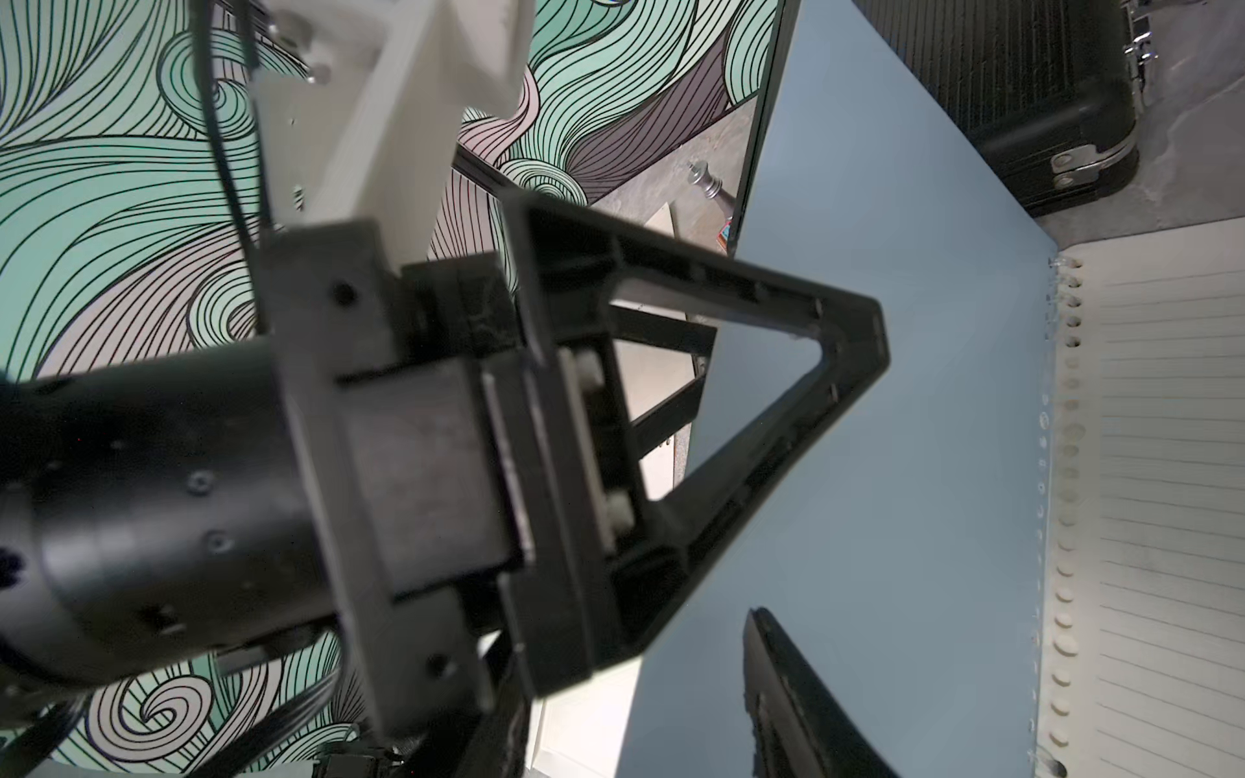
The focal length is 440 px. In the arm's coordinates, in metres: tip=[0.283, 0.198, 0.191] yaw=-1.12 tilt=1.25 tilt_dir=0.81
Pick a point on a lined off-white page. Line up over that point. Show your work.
Lined off-white page: pixel (1143, 630)
Where the gripper would land: (937, 685)
Offset right in the picture ≈ 0.075 m
Offset up in the picture ≈ 0.013 m
Picture right, in the arm's axes = (cos(yaw), sin(yaw)) = (cos(-1.12), sin(-1.12)) = (0.436, -0.900)
Picture up, in the arm's axes = (-sin(yaw), cos(yaw)) = (0.900, 0.436)
Move = offset right * picture right + offset up * picture up = 0.075 * (0.436, -0.900) + 0.013 * (0.900, 0.436) = (0.044, -0.062) m
Goal = tip + move = (0.283, 0.198) + (0.044, -0.062) = (0.327, 0.136) m
Length of the move = sqrt(0.044^2 + (-0.062)^2) = 0.076 m
Lined up already (within 0.02 m)? 0.076 >= 0.02, so no
